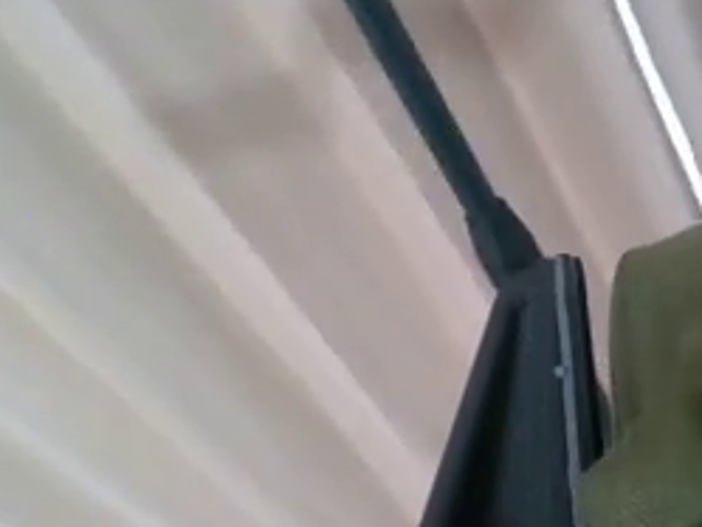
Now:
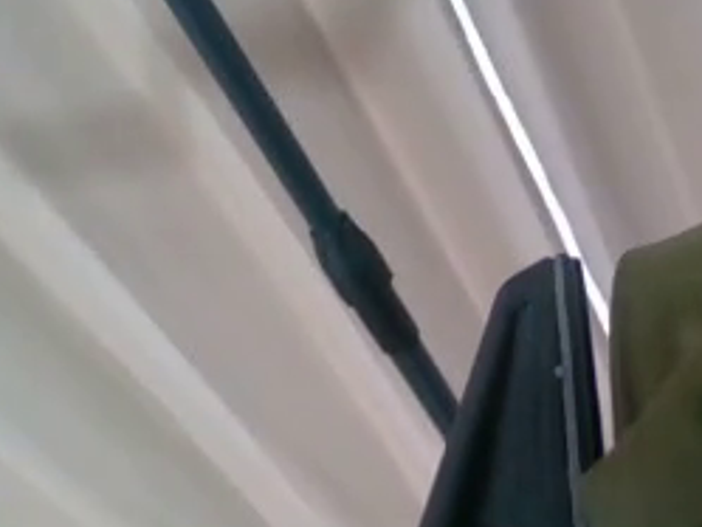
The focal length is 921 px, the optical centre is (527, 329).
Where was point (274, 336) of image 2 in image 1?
[409, 314]
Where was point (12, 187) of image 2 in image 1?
[164, 164]
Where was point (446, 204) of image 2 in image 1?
[588, 184]
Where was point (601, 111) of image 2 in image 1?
out of view
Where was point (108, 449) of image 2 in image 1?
[246, 418]
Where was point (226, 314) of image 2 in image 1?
[364, 290]
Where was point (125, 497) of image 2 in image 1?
[260, 464]
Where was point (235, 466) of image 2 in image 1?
[365, 438]
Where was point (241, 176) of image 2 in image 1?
[383, 154]
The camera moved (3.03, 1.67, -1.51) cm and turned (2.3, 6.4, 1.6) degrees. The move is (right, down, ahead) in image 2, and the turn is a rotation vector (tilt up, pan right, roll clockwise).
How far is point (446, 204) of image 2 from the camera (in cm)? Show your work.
Match in image 1: (588, 184)
Lens distortion: small
Without the rotation = (588, 184) rotated by (-2.3, -6.4, -1.6) degrees = (481, 222)
Disparity in x = 481 - 446 = 35 px
Pixels from centre = 481 - 527 = -46 px
Depth = (focal length × move right - pixels from centre × move ahead) / disparity = (921 × 3.03 - (-46) × (-1.51)) / 35 = (2790.63 - 69.46) / 35 = 2721.17 / 35 = 77.7 cm
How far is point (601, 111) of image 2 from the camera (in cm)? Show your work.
Match in image 1: out of view, so can't triangulate
Depth by eye ≈ 72.6 cm
